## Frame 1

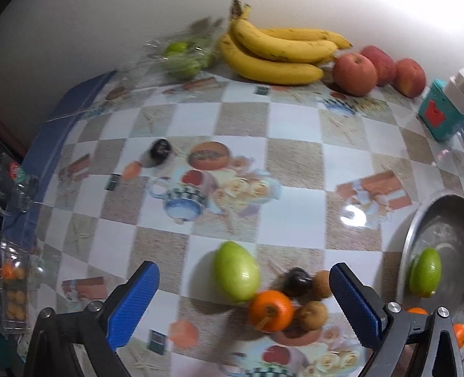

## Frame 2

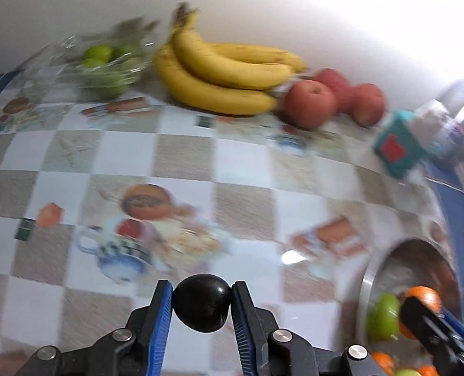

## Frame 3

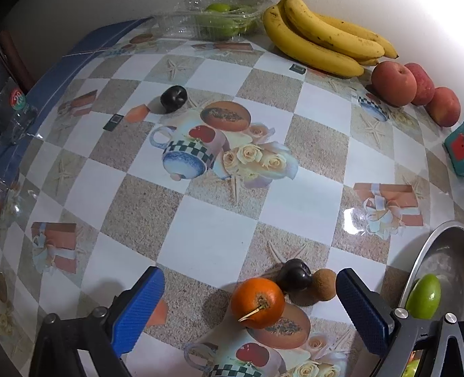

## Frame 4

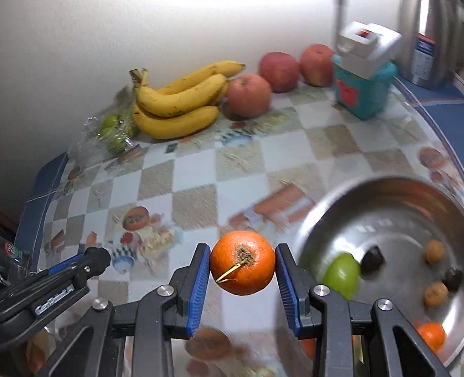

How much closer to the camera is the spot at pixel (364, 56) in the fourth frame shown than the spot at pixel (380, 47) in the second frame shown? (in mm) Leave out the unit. 186
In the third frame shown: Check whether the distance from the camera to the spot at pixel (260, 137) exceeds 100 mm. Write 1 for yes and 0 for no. 1
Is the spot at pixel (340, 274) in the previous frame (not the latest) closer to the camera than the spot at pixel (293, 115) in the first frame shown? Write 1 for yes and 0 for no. 1
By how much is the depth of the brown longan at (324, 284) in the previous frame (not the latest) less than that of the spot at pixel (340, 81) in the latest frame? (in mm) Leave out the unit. 148
